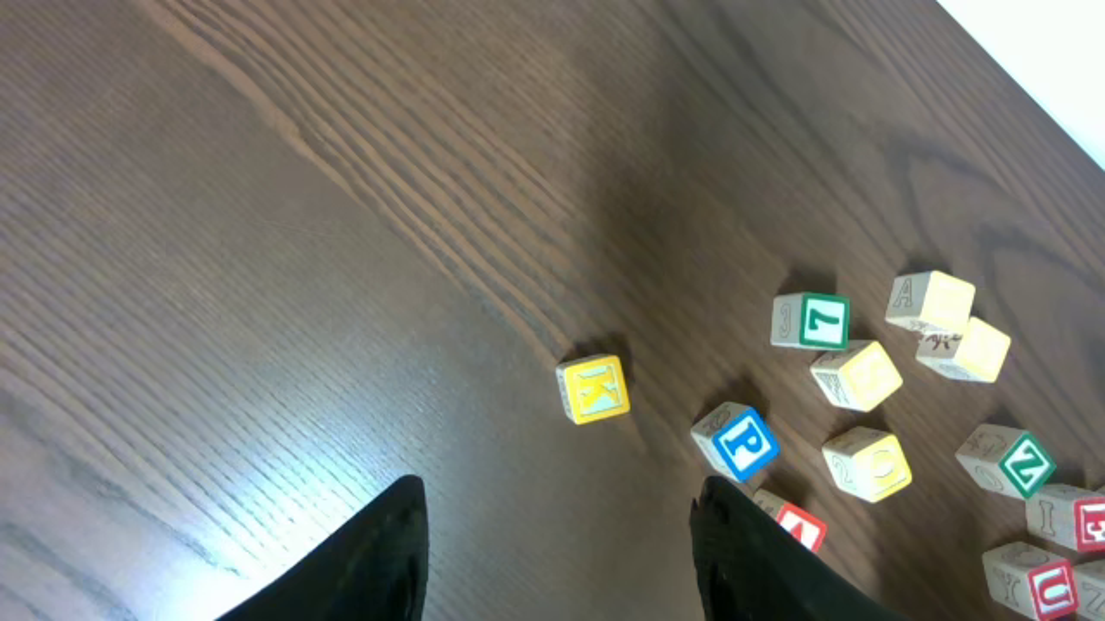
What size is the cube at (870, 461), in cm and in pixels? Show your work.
Physical span ≈ 4.1 cm
Opposite edges: (834, 480), (900, 447)
Apparent span = sqrt((900 - 834)^2 + (480 - 447)^2) = 74 px
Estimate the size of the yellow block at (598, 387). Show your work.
Physical span ≈ 3.2 cm
Opposite edges: (563, 396), (624, 381)
Apparent span = sqrt((624 - 563)^2 + (396 - 381)^2) = 63 px
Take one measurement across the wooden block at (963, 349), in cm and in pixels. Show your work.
Physical span ≈ 3.8 cm
Opposite edges: (950, 376), (978, 319)
Apparent span = sqrt((978 - 950)^2 + (376 - 319)^2) = 64 px
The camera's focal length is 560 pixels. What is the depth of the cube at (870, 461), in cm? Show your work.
Distance from the camera = focal length * physical span / apparent span = 560 * 4.1 / 74 = 31.0 cm
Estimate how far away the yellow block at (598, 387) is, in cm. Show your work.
Distance from the camera = focal length * physical span / apparent span = 560 * 3.2 / 63 = 28.4 cm
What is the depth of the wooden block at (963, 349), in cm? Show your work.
Distance from the camera = focal length * physical span / apparent span = 560 * 3.8 / 64 = 33.2 cm
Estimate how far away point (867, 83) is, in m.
0.356
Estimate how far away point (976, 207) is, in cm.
36.4
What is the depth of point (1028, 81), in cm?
37.1
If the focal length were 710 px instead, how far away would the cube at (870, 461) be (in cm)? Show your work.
Distance from the camera = focal length * physical span / apparent span = 710 * 4.1 / 74 = 39.3 cm
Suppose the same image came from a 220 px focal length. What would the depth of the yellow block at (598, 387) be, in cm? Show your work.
Distance from the camera = focal length * physical span / apparent span = 220 * 3.2 / 63 = 11.2 cm
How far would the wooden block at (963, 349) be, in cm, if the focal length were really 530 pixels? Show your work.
Distance from the camera = focal length * physical span / apparent span = 530 * 3.8 / 64 = 31.5 cm
